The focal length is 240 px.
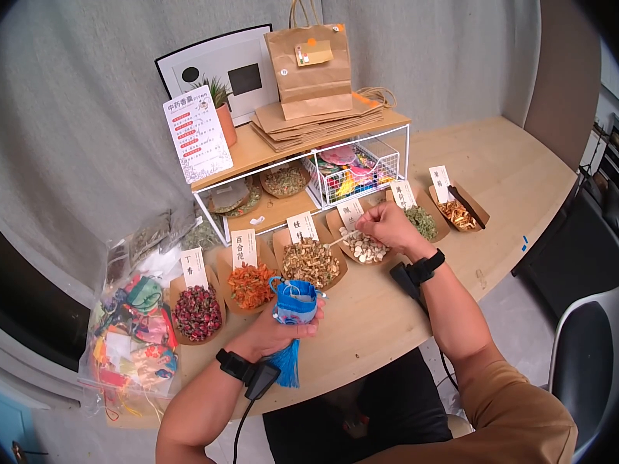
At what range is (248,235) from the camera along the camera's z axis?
1.662ft

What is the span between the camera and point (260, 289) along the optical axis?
43.7cm

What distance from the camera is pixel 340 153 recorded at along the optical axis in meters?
0.607

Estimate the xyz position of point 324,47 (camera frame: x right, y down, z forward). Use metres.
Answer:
(0.036, -0.355, 0.356)

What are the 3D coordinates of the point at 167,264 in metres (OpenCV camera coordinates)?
(-0.347, 0.080, 0.503)

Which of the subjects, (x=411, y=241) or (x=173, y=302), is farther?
(x=173, y=302)

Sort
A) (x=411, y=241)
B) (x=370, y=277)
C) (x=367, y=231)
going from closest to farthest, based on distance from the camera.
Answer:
1. (x=411, y=241)
2. (x=367, y=231)
3. (x=370, y=277)

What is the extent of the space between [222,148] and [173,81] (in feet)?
0.736

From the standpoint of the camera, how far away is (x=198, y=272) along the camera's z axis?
0.465 m

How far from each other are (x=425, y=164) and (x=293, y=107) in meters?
0.451

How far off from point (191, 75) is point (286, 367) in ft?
2.060

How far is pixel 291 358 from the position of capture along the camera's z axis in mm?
362

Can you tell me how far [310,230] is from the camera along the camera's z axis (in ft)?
1.679

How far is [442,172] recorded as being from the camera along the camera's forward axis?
552 millimetres

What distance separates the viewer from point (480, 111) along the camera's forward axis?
812 millimetres

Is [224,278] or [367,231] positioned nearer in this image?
[367,231]

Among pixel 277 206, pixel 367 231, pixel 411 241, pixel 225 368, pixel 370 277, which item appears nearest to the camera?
pixel 225 368

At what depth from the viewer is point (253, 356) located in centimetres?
33.2

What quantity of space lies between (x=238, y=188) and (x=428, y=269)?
0.451 metres

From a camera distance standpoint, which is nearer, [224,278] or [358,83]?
[224,278]

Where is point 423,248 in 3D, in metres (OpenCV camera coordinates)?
(0.184, 0.027, 0.351)

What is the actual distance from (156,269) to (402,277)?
0.550 meters

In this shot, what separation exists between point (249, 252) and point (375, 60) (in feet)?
1.963
